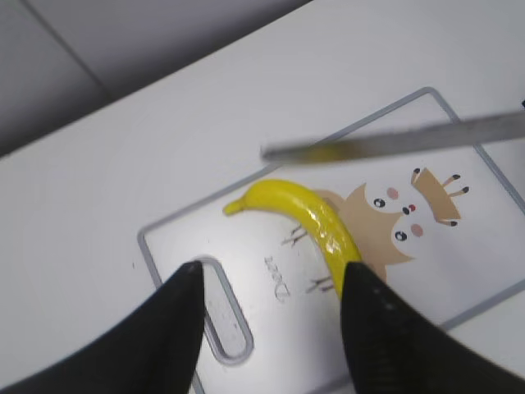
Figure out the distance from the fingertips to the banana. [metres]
0.267 meters.
